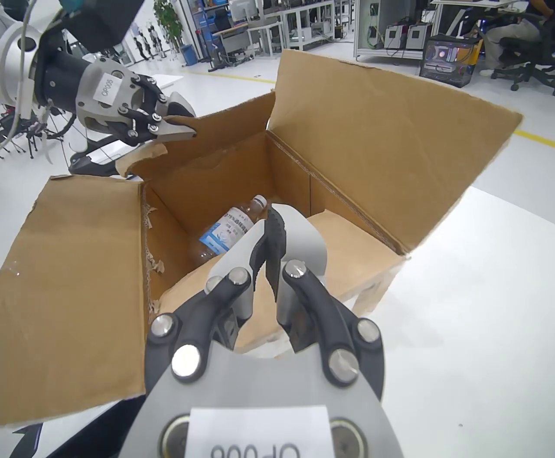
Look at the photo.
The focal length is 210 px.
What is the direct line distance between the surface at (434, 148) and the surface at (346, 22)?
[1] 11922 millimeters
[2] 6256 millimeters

[2]

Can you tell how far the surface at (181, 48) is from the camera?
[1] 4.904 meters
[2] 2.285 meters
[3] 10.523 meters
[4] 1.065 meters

[1]

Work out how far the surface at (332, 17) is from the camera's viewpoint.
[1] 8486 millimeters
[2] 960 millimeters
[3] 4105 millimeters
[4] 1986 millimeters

[3]

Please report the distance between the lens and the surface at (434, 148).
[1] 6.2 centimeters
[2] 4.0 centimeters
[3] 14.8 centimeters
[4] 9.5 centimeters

[3]

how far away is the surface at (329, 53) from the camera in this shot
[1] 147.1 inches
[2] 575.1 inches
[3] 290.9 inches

[1]

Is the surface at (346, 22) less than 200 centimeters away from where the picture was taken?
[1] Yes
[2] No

[2]

